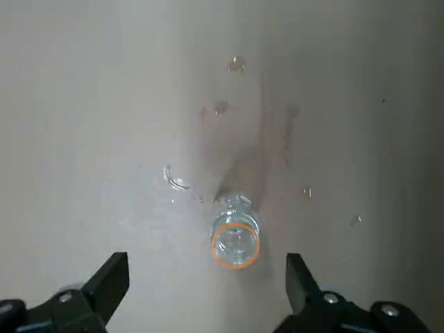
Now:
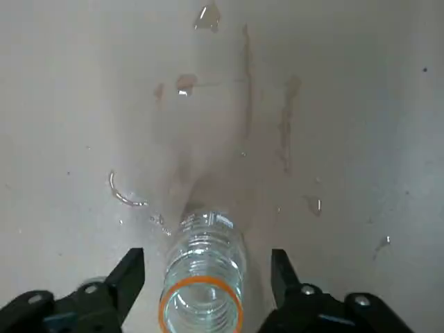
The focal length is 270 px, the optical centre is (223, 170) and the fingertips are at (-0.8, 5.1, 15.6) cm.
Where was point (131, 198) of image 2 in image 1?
[181, 184]
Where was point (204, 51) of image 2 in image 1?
[234, 86]
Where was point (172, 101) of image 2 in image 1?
[211, 119]
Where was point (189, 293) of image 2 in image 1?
[229, 234]
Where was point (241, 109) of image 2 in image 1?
[257, 125]
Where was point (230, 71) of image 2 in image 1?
[251, 100]
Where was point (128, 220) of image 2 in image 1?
[178, 199]
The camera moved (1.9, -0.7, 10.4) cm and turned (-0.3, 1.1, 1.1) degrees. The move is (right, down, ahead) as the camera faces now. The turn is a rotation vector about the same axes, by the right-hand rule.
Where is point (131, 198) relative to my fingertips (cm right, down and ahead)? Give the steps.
Same point in image 1: (181, 184)
Lens distortion: small
Corrected for the turn = (181, 184) rotated by (0.3, -1.1, -1.1) degrees = (176, 183)
Shift in x = 176 − 131 = 45 px
Pixels from centre = 176 − 223 = -47 px
Depth = (focal length × move right − pixels from centre × move ahead) / shift = (270 × 1.9 − (-47) × 10.4) / 45 = (513 − (-488.8)) / 45 = 1001.8 / 45 = 22.3 cm
Right of the camera = (x − centre x) × depth / focal length = (131 − 223) × 22.3 / 270 = -7.6 cm
Down from the camera = (y − centre y) × depth / focal length = (198 − 170) × 22.3 / 270 = 2.3 cm
From the fingertips = (right, down, depth) − fingertips = (-7.6, 2.3, 22.3) − (-0.8, 5.1, 15.6) = (-6.8, -2.8, 6.7) cm
Is that point where the fingertips would close? no
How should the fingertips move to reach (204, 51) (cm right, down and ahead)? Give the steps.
Same point in image 1: (234, 86)
Lens distortion: small
Corrected for the turn = (234, 86) rotated by (0.3, -1.1, -1.1) degrees = (227, 84)
Shift in y = 84 − 51 = 33 px
Pixels from centre = 84 − 170 = -86 px
Depth = (focal length × move down − pixels from centre × move ahead) / shift = (270 × (-0.7) − (-86) × 10.4) / 33 = (-189 − (-894.4)) / 33 = 705.4 / 33 = 21.4 cm
Right of the camera = (x − centre x) × depth / focal length = (204 − 223) × 21.4 / 270 = -1.5 cm
Down from the camera = (y − centre y) × depth / focal length = (51 − 170) × 21.4 / 270 = -9.4 cm
From the fingertips = (right, down, depth) − fingertips = (-1.5, -9.4, 21.4) − (-0.8, 5.1, 15.6) = (-0.7, -14.5, 5.8) cm
Is that point where the fingertips would close? no
